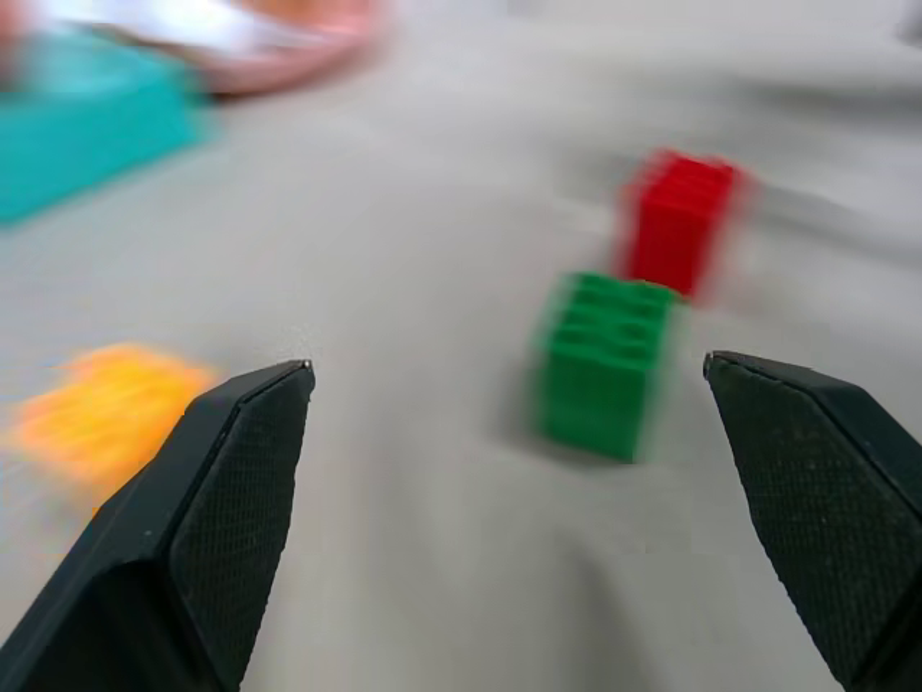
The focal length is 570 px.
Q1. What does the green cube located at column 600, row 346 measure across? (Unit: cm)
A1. about 2.8 cm

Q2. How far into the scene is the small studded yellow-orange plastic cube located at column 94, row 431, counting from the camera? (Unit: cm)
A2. about 13.2 cm

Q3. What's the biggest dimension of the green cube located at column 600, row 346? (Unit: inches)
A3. about 1.8 in

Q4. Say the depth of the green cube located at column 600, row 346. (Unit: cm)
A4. about 14.0 cm

